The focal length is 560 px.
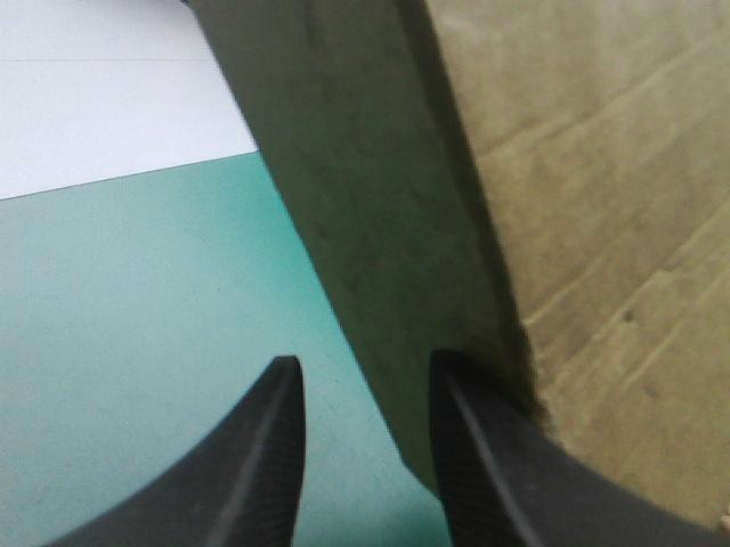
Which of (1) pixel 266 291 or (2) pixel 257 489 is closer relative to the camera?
(2) pixel 257 489

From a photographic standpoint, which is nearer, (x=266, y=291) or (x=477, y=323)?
(x=477, y=323)

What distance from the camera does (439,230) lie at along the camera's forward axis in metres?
0.099

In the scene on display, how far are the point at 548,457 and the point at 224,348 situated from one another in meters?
0.546

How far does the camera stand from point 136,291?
1.940 feet

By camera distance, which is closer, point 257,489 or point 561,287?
point 257,489

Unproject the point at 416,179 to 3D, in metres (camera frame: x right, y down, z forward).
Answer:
(0.010, -0.011, 0.097)

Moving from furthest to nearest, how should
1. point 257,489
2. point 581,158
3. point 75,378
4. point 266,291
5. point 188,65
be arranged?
point 188,65 → point 266,291 → point 75,378 → point 581,158 → point 257,489

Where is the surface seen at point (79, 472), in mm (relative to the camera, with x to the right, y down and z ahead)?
(-212, 171, 429)

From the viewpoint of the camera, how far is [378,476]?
1.817ft

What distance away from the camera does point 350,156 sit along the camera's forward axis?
110 mm

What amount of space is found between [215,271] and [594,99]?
2.022 ft

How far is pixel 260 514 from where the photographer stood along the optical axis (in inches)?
2.98

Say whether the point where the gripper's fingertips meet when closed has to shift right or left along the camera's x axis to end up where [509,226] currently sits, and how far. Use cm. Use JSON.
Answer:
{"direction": "right", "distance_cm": 2.2}

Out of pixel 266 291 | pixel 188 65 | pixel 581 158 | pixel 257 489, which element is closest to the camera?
pixel 257 489

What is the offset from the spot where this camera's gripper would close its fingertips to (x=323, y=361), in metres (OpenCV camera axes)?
(-0.044, 0.101, 0.523)

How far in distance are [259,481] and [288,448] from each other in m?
0.022

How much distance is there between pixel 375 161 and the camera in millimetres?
104

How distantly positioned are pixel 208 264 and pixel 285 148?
570 mm

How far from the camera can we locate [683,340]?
12.6cm

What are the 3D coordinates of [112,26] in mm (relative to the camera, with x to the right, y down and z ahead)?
(-463, -409, 1062)

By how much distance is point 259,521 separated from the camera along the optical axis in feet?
0.245

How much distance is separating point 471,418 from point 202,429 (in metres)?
0.467

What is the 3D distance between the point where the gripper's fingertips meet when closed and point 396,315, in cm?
2.0

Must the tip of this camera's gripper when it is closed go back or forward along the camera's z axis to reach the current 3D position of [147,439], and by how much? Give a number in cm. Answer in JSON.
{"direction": "forward", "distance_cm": 35.4}

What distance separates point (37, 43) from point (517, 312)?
1000 mm

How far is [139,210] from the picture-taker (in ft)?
2.276
